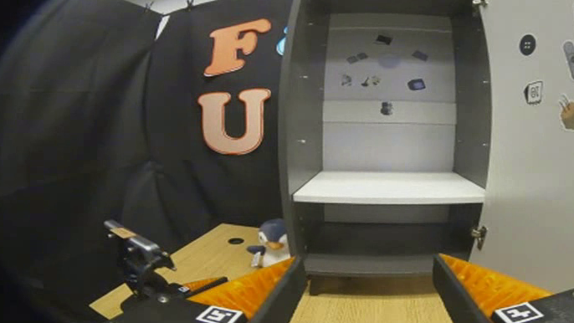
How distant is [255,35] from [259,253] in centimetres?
87.2

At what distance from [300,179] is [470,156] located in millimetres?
408

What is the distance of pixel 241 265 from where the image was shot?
755 mm

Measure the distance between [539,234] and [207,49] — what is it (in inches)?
48.14

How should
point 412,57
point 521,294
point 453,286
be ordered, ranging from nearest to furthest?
point 521,294 < point 453,286 < point 412,57

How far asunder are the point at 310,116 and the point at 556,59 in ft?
1.752

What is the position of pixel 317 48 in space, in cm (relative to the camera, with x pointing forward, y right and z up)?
(62.6, 6.2, 32.9)

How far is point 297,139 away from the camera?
54.9 cm

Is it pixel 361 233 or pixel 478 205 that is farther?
pixel 361 233

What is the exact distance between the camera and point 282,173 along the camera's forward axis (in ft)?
1.646

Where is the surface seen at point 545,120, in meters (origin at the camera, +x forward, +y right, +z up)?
(0.199, 0.298, 0.058)

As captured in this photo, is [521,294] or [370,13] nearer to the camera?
[521,294]

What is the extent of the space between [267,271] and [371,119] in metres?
0.685

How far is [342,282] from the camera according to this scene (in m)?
0.638

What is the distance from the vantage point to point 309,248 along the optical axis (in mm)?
686

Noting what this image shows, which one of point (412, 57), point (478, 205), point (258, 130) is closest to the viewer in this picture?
point (478, 205)

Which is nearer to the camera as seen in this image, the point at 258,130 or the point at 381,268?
the point at 381,268

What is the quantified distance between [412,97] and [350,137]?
0.229 m

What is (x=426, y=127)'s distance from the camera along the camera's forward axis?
26.87 inches

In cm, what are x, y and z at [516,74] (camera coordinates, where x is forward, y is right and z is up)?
(25.6, 31.9, 14.9)

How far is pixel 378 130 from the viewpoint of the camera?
28.79 inches

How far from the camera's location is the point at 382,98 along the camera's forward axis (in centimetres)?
71.1

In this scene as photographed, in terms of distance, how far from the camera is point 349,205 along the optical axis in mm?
840
